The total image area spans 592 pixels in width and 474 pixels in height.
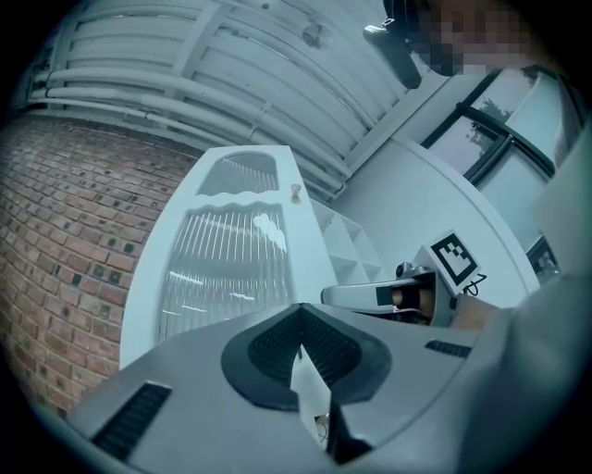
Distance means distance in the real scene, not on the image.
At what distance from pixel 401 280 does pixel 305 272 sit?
0.357ft

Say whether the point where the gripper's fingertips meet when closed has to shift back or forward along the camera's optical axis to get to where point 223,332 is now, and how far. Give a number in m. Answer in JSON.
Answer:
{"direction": "back", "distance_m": 0.048}

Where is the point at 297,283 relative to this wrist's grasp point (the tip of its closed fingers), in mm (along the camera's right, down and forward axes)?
(-9, 4, 51)

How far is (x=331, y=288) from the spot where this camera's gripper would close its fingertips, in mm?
50

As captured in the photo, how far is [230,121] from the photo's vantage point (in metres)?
0.771

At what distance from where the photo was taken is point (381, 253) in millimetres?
1081

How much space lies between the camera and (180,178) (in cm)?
63.5

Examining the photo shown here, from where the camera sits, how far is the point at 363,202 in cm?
134.0

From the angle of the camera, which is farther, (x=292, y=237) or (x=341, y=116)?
(x=341, y=116)

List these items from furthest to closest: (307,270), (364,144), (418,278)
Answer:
1. (364,144)
2. (307,270)
3. (418,278)

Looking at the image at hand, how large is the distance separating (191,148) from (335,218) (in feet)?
3.907

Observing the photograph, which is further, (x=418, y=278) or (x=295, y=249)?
(x=295, y=249)

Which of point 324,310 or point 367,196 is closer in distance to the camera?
point 324,310

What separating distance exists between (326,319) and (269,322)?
0.114 ft

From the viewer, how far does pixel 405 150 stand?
1.025 m

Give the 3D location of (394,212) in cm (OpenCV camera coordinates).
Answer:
(82.7, -20.1, 105.5)

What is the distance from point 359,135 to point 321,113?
1.713 feet

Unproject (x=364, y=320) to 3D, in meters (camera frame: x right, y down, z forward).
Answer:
(0.041, 0.052, 0.073)

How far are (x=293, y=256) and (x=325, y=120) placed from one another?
5.203ft

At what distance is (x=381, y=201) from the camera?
117.9cm

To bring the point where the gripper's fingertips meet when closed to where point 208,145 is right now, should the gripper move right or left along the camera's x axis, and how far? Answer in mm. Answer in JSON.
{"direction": "left", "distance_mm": 731}

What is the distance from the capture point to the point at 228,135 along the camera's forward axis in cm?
85.3

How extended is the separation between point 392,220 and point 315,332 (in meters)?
1.271

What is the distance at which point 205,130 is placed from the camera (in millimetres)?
775

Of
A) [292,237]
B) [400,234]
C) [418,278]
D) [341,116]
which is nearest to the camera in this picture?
[418,278]

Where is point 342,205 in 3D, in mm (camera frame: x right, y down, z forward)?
(520, -349, 1570)

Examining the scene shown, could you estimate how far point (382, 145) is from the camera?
1250mm
